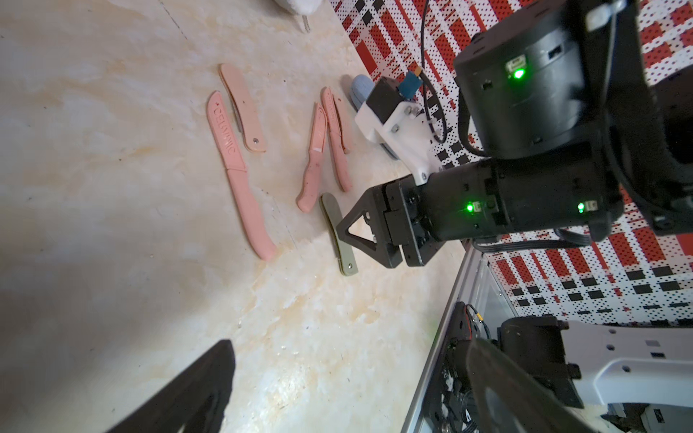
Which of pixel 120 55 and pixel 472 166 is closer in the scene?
pixel 472 166

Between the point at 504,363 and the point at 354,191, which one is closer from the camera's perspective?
the point at 504,363

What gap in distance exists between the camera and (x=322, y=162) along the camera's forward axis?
1.046 feet

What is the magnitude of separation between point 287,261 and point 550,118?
223mm

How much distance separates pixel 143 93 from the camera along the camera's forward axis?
0.207 m

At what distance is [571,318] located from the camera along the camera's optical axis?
21.50 inches

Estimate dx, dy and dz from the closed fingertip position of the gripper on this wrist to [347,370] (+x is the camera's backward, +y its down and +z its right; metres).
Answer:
(-0.155, 0.101, -0.002)

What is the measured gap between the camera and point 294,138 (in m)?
0.307

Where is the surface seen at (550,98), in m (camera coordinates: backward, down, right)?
(-0.112, -0.050, 0.093)

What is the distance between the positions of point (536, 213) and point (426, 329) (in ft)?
0.859

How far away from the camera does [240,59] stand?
288 mm

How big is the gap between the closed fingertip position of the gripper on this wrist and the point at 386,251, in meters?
0.122

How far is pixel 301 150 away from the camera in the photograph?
308 mm

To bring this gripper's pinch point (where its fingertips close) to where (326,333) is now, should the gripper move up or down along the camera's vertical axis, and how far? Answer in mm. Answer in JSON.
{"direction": "down", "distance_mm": 64}

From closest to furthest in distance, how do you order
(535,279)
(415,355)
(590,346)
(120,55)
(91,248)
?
1. (91,248)
2. (120,55)
3. (590,346)
4. (415,355)
5. (535,279)

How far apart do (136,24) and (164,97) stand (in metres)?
0.071

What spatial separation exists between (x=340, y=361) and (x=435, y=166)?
20.2 centimetres

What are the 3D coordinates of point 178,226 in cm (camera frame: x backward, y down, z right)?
(-19.3, 0.9, -13.5)

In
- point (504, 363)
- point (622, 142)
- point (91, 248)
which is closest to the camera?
point (504, 363)

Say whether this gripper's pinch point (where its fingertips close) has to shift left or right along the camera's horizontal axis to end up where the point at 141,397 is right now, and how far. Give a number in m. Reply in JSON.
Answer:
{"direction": "left", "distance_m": 0.129}

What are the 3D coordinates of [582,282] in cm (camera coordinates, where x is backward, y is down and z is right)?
(-50.7, 13.5, 48.9)

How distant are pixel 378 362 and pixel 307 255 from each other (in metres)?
0.142

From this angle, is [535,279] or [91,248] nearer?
[91,248]

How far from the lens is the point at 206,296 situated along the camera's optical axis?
0.624 feet

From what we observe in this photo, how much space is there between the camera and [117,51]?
0.669 feet

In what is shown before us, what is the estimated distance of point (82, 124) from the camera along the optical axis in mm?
174

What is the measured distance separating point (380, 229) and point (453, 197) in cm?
6.2
